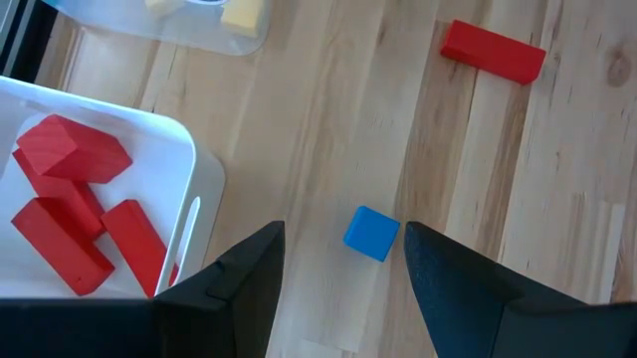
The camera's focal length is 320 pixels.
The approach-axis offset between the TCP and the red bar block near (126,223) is 12cm.
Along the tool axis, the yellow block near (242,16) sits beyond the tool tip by 19cm.
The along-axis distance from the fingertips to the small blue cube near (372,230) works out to 10cm.
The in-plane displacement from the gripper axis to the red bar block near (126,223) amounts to 16cm left and 6cm down.
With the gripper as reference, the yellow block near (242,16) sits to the left.
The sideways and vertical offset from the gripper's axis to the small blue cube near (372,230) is 3cm right and 5cm down.
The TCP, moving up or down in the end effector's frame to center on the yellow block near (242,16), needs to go 9cm up.
